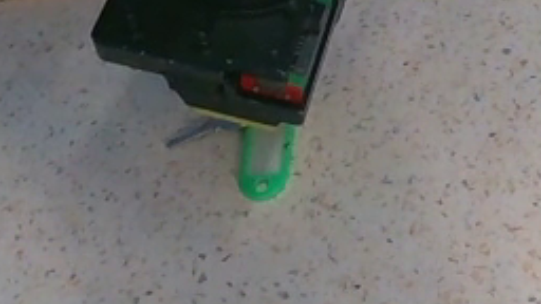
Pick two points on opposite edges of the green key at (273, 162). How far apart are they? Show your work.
Actual size ≈ 2.1 cm
Edge pixels: (240, 161), (293, 164)
Size in the image = √((293 - 240)² + (164 - 161)²) = 53 px
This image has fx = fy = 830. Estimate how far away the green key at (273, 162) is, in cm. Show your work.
Distance = focal length × actual size / size in the image = 830 × 2.1 / 53 = 32.9 cm
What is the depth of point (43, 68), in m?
0.400
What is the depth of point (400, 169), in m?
0.330
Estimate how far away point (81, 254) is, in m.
0.330
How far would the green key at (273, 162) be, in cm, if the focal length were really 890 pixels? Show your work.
Distance = focal length × actual size / size in the image = 890 × 2.1 / 53 = 35.3 cm
